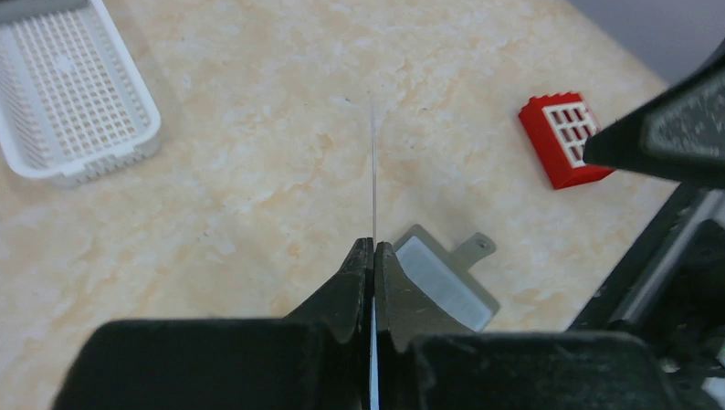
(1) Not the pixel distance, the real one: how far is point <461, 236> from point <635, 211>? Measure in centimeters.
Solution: Roughly 21 centimeters
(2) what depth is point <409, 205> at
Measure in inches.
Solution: Roughly 15 inches
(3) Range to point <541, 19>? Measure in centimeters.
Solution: Roughly 52 centimeters
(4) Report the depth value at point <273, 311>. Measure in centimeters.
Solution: Roughly 31 centimeters
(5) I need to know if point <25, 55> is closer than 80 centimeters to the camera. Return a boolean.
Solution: True
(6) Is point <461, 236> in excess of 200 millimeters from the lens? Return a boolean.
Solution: True
